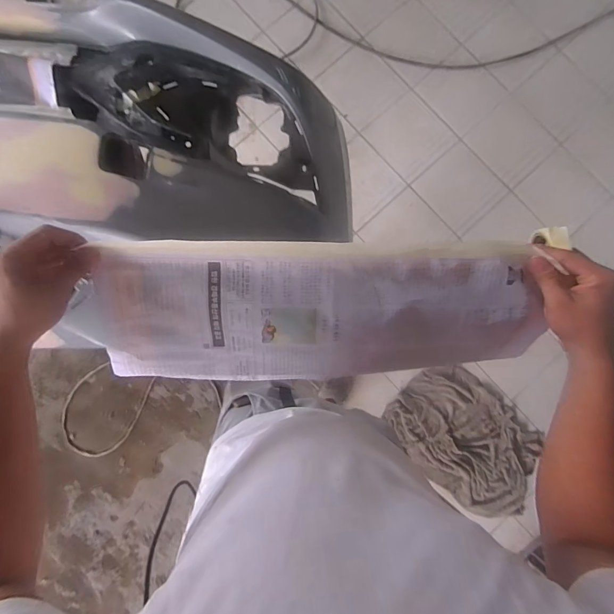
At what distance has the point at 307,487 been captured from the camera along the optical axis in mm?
332

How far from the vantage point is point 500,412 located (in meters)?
1.528

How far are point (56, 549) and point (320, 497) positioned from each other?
1.652m

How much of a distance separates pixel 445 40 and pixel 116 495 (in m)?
2.385

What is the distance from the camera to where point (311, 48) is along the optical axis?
163.1cm

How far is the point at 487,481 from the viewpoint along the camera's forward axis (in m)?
1.499

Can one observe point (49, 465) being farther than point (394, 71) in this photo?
No

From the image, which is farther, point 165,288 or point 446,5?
point 446,5

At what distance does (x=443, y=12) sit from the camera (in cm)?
169.5

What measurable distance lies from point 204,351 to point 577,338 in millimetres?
424

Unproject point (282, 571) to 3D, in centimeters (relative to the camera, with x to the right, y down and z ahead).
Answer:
(-1.6, 17.1, 24.2)

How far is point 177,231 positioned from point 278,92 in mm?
346

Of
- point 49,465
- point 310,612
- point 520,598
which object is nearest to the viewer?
point 310,612

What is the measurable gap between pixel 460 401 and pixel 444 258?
1.260m

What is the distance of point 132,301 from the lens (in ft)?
1.408

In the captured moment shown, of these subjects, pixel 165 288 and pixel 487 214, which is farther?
pixel 487 214

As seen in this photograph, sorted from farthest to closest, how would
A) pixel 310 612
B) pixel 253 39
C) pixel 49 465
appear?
pixel 253 39
pixel 49 465
pixel 310 612

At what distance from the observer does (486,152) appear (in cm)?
163.4

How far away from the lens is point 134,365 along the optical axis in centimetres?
46.4

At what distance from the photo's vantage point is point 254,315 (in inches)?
17.30

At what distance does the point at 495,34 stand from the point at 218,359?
6.555ft

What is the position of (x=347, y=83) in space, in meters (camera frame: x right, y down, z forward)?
(0.176, -0.977, 1.634)

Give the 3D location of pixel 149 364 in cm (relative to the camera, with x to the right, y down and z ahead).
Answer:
(-19.6, 7.2, 46.6)
